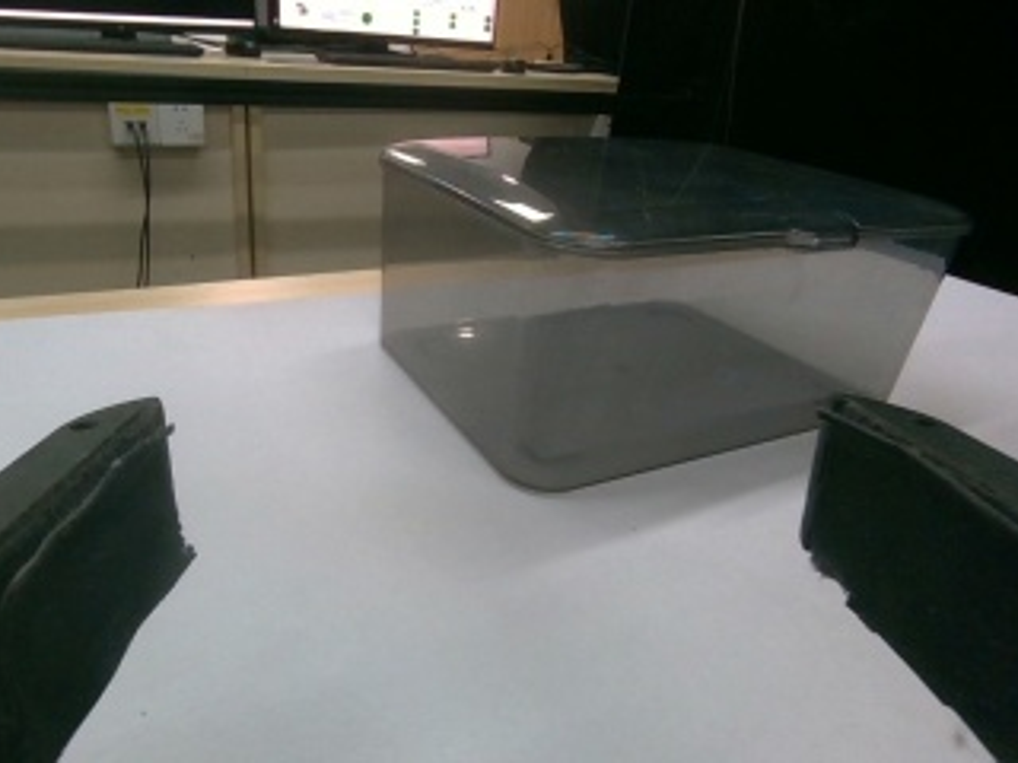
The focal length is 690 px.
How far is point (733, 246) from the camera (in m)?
0.242
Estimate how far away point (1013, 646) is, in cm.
6.4
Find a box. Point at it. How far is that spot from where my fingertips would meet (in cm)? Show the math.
Where the fingertips would meet: at (479, 427), depth ≈ 11.4 cm
Box: at (634, 319), depth ≈ 24.1 cm
Forward = object depth − fingertip depth = 24.1 − 11.4 = 12.7 cm
Right of the fingertips ≈ 6.5 cm
Down from the fingertips ≈ -2.9 cm
Total distance = √(forward² + right² + down²) = √(12.7² + 6.5² + (-2.9)²) = 14.6 cm
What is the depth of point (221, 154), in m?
1.408
